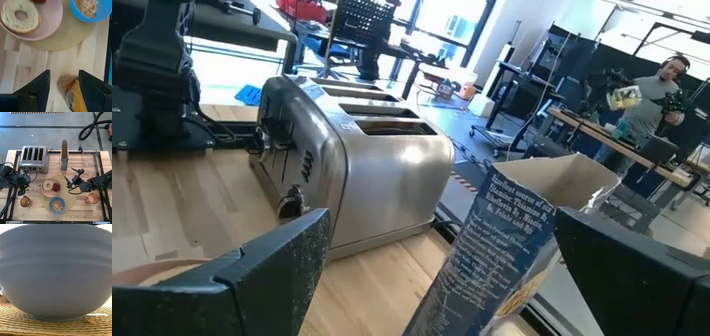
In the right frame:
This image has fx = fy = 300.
The alignment correction needed for the cereal container @ (500, 252) in the gripper's own frame is fifty-six millimetres right and ninety-two millimetres down.
Centering the tool tip on the toaster @ (354, 177) calls for a sideways translation of eighty-seven millimetres left.
Measured along the approach axis, the fingertips are short of the toaster @ (354, 177) by two hundred forty-nine millimetres.
Along the gripper's pointing direction, the cereal container @ (500, 252) lies ahead of the fingertips by one hundred seven millimetres.
